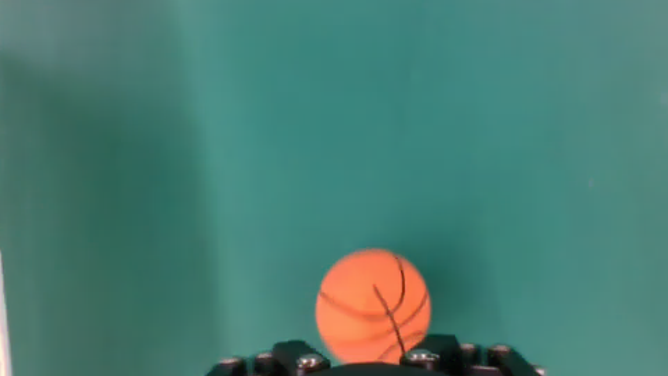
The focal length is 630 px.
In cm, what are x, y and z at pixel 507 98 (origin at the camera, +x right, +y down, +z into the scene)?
(9.6, -5.0, 34.5)

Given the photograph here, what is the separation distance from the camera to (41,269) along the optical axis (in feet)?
1.237

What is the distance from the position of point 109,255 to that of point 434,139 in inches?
7.81

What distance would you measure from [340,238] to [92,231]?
144 millimetres

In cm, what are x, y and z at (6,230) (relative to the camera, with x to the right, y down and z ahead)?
(-19.1, 2.5, 38.2)

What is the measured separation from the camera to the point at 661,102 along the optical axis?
333mm

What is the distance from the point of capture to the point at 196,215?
1.201 ft

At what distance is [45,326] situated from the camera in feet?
1.229

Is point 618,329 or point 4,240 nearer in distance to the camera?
point 618,329

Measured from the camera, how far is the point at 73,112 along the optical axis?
380 millimetres

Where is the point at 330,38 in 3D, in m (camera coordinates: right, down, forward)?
(-0.002, -0.086, 0.360)

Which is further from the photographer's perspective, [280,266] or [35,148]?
[35,148]

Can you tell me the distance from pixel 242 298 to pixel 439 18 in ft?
0.633

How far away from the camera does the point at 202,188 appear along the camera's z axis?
0.366 meters

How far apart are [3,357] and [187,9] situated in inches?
8.97

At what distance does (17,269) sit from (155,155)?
0.105 m

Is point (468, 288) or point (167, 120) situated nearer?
point (468, 288)

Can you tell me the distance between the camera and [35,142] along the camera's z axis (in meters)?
0.382

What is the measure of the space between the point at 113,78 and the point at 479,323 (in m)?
0.253

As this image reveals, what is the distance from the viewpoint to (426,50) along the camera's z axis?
1.156ft

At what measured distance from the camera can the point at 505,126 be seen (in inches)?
13.54
